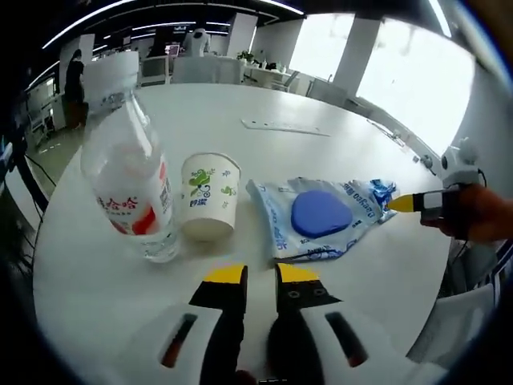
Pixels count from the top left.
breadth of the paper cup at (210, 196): 0.057 metres
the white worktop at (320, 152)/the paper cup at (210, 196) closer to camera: the paper cup
